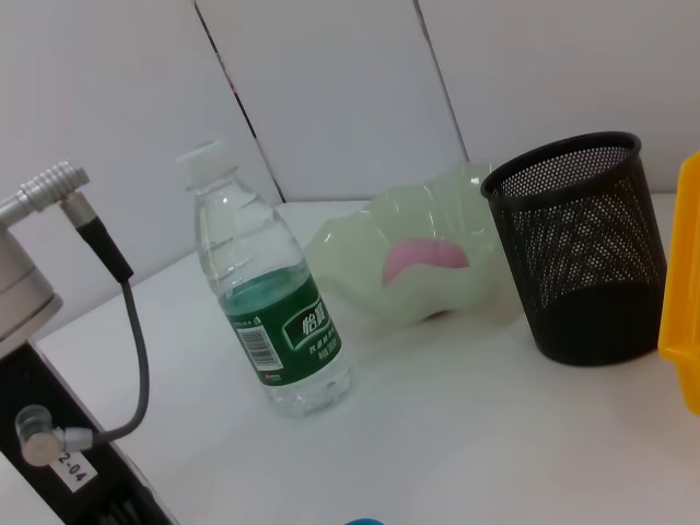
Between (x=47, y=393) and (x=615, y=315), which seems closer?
(x=47, y=393)

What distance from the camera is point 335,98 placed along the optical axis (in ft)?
2.560

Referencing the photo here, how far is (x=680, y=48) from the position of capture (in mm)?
460

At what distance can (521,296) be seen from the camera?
1.241ft

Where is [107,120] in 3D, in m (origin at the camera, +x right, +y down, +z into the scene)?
(-0.317, -0.183, 0.849)

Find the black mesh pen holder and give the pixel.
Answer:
(580, 264)

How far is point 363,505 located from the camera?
327 mm

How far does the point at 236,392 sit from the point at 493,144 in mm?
335

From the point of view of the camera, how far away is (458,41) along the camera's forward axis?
60.2 cm

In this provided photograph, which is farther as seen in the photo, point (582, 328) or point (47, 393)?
point (582, 328)

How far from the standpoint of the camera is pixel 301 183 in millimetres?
939

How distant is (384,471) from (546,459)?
83mm

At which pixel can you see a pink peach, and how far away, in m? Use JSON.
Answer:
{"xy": [427, 261], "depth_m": 0.460}

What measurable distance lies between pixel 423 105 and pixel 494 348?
1.120 ft

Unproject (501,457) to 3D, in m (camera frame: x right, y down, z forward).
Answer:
(0.070, 0.093, 0.322)

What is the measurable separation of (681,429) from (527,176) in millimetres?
162

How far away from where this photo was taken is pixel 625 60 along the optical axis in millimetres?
495

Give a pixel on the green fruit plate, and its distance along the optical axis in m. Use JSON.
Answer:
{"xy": [350, 257], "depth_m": 0.568}

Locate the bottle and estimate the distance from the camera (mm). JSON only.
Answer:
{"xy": [275, 317], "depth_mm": 394}

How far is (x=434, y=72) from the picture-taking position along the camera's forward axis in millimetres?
643

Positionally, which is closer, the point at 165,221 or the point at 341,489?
the point at 341,489
